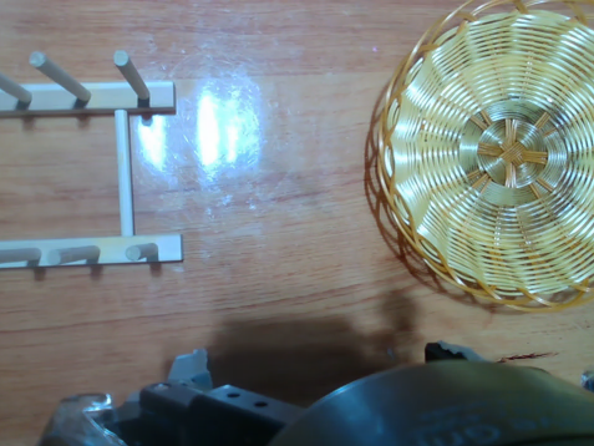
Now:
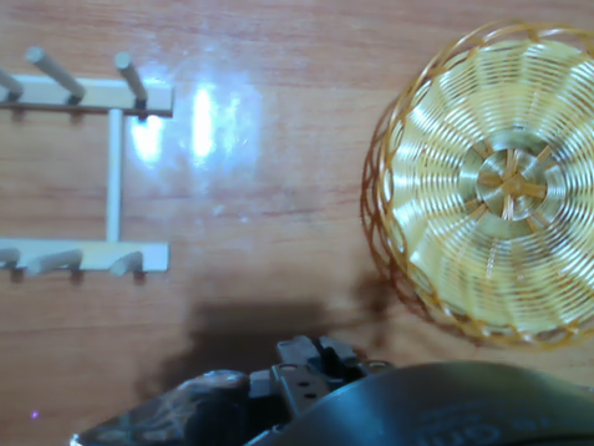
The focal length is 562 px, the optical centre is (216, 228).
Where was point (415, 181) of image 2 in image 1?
[416, 156]
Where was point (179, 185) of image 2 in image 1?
[187, 178]
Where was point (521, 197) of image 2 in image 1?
[522, 164]
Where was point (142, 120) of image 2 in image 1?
[147, 119]
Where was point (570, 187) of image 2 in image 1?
[571, 151]
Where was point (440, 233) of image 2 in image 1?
[445, 205]
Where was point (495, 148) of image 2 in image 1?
[492, 119]
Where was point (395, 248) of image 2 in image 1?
[401, 221]
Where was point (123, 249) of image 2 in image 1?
[138, 242]
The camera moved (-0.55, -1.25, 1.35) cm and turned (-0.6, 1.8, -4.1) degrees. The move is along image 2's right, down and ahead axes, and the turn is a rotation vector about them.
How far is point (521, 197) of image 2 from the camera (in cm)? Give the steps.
Same point in image 1: (522, 164)
Lens distortion: small
With the camera's turn undone = (522, 164) rotated by (0.6, -1.8, 4.1) degrees = (504, 180)
Parallax in x = 504 - 521 = -17 px
Pixels from centre = 504 - 216 = 288 px
Depth = (focal length × move right - pixels from centre × move ahead) / parallax = (562 × (-0.55) - 288 × 1.35) / (-17) = (-309.1 - 388.8) / (-17) = -697.9 / (-17) = 41.1 cm
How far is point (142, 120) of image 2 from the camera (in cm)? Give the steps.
Same point in image 1: (147, 119)
Lens distortion: small
With the camera's turn undone = (147, 119) rotated by (0.6, -1.8, 4.1) degrees = (137, 107)
Parallax in y = 107 - 120 = -13 px
Pixels from centre = 107 - 228 = -121 px
Depth = (focal length × move down - pixels from centre × move ahead) / parallax = (562 × (-1.25) - (-121) × 1.35) / (-13) = (-702.5 - (-163.35)) / (-13) = -539.15 / (-13) = 41.5 cm
